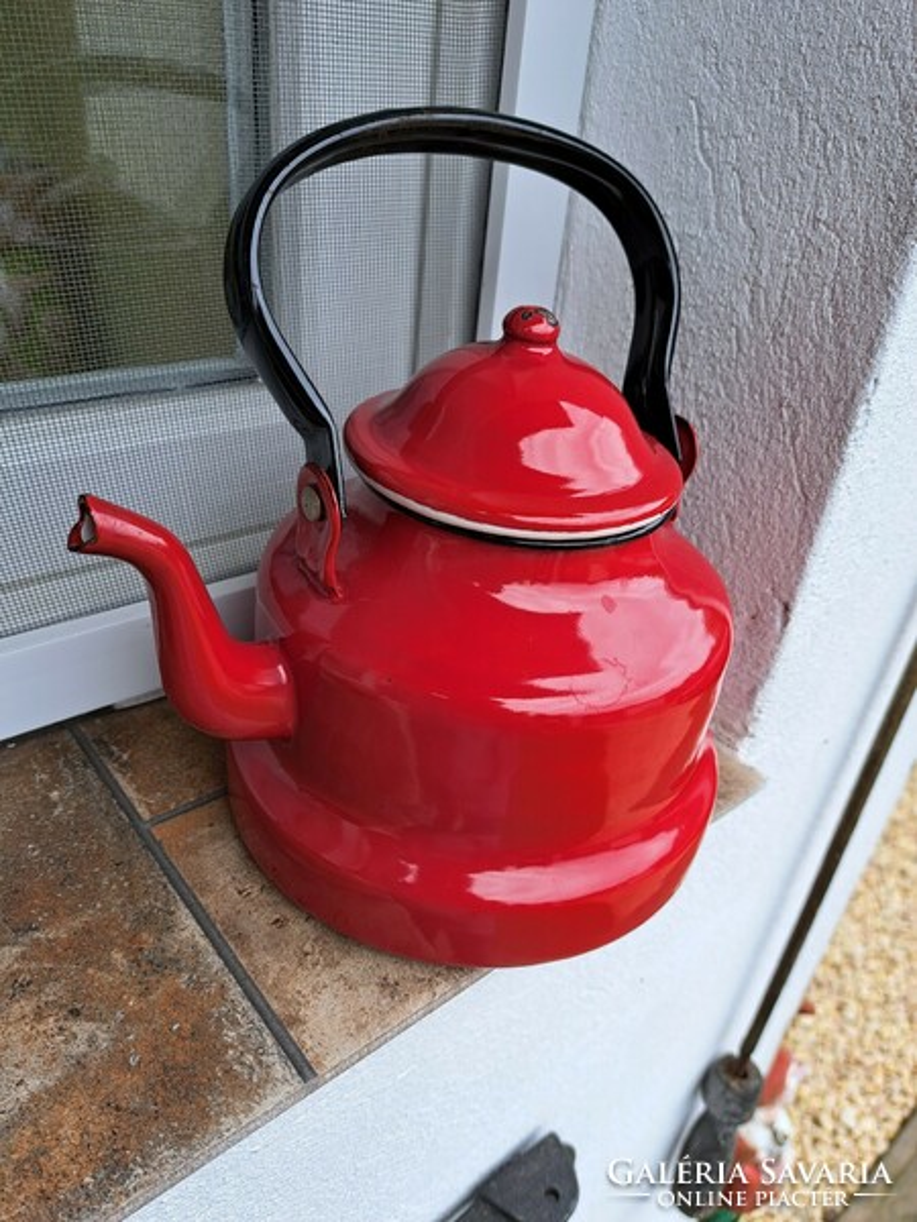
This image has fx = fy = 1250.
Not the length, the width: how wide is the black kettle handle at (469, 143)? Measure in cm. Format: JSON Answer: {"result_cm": 15.5}
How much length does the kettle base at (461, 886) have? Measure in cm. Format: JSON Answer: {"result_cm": 15.3}
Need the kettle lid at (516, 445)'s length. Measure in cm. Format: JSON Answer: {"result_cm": 11.0}
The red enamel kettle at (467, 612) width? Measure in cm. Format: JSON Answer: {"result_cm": 22.4}
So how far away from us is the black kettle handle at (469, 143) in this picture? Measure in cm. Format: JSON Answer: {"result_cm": 44.1}
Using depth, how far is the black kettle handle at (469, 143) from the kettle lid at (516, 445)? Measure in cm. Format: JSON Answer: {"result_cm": 11.6}
